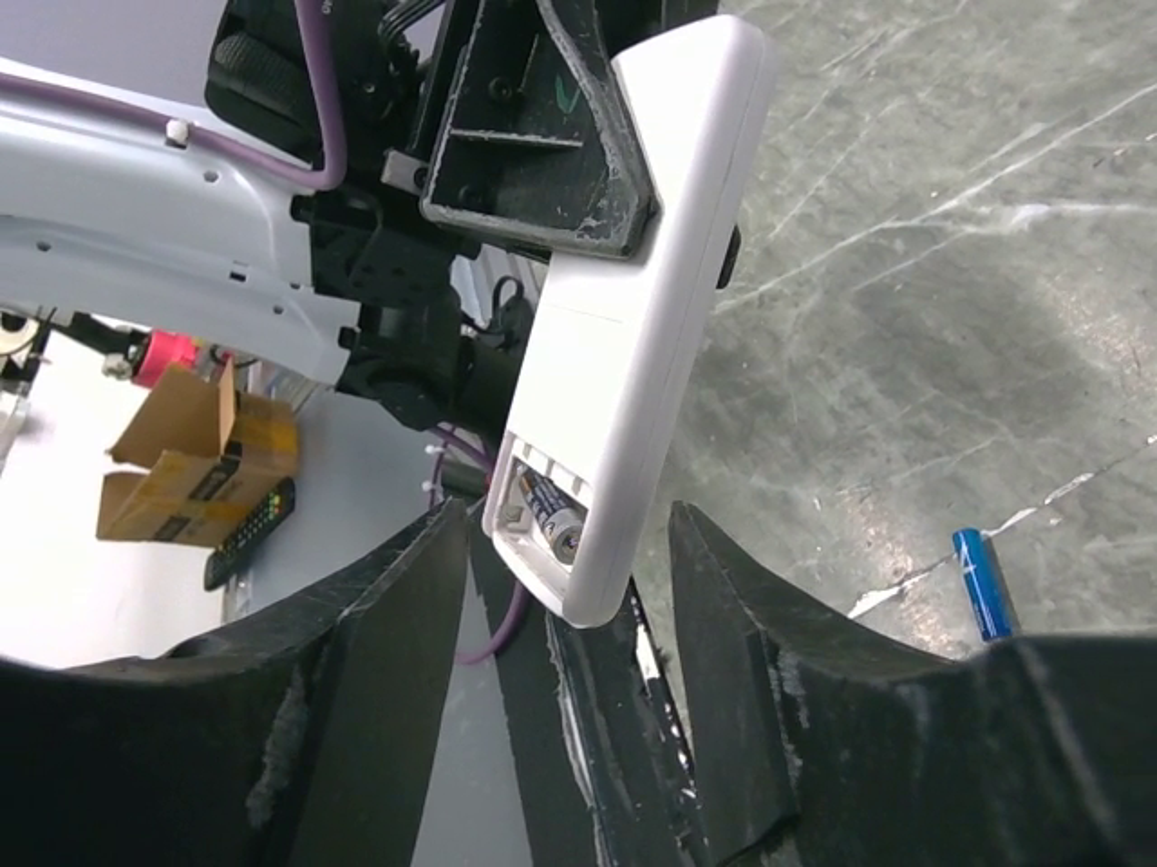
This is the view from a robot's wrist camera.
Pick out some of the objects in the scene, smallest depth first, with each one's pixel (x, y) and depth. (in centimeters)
1. blue battery: [982, 580], 27.0 cm
2. black remote control: [235, 553], 81.3 cm
3. cardboard box: [210, 454], 87.8 cm

